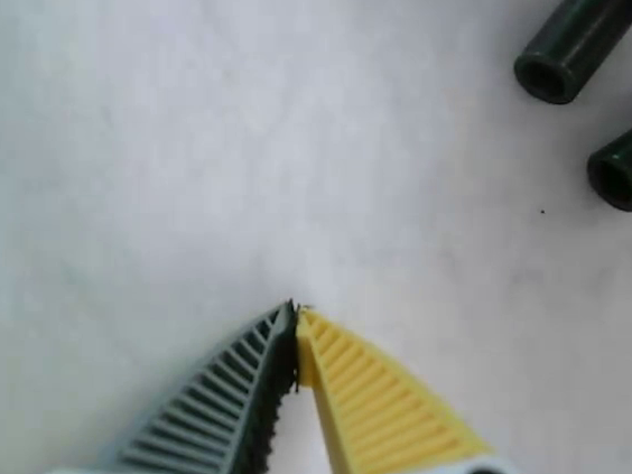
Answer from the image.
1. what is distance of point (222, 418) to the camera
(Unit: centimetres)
The camera is 9 cm from point (222, 418).
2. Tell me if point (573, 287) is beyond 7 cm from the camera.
Yes
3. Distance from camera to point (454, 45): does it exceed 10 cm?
Yes
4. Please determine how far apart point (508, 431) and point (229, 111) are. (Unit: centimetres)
Best guess: 11 cm.
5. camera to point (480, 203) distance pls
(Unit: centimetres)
Approximately 14 cm.
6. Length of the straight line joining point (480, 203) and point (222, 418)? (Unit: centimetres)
approx 9 cm
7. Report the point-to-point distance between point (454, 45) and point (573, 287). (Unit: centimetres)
Looks like 7 cm.
